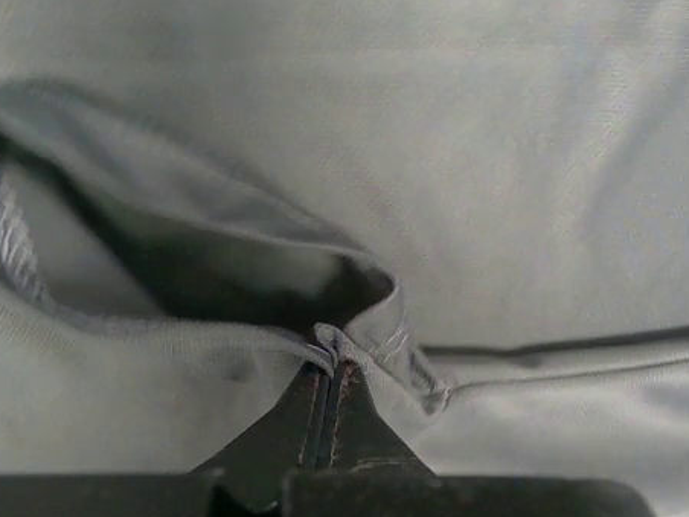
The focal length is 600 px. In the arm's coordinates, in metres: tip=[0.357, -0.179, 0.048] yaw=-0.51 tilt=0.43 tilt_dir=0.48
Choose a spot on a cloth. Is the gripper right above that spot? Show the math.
Cloth: pixel (383, 337)
Where the gripper would land: (316, 324)
Offset right in the image ≈ 0.020 m
Offset up in the image ≈ -0.006 m
Image right, in the arm's axes = (cos(yaw), sin(yaw)) = (cos(-0.51), sin(-0.51)) = (0.873, -0.488)
Image up, in the arm's axes = (-sin(yaw), cos(yaw)) = (0.488, 0.873)
Move = offset right × image right + offset up × image up = 0.020 × (0.873, -0.488) + (-0.006) × (0.488, 0.873) = (0.015, -0.015) m
Target = tip + move = (0.357, -0.179) + (0.015, -0.015) = (0.372, -0.194) m
Length of the move = √(0.015² + (-0.015)²) = 0.021 m
Lined up (within 0.02 m)? 0.021 ≥ 0.02, so no
